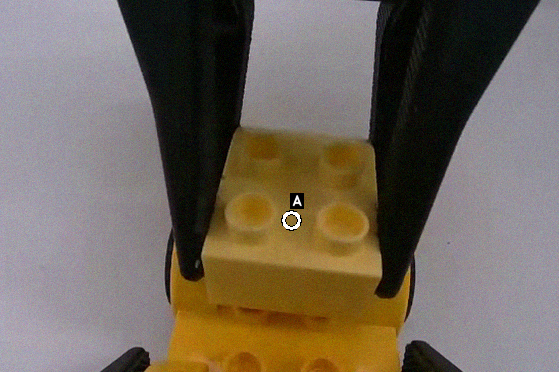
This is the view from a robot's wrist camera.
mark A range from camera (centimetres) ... 7.5
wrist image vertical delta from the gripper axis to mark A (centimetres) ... 4.0 up
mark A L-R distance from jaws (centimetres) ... 0.3 right
